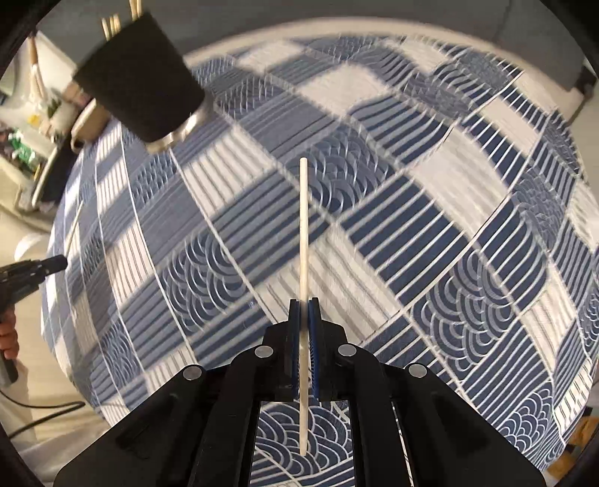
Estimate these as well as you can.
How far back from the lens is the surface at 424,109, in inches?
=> 7.7 in.
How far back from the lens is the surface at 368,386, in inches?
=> 2.4 in.
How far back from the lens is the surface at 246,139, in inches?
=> 9.1 in.
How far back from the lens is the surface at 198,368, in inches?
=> 2.7 in.
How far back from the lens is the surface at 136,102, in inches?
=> 7.6 in.
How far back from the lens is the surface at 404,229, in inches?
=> 6.9 in.
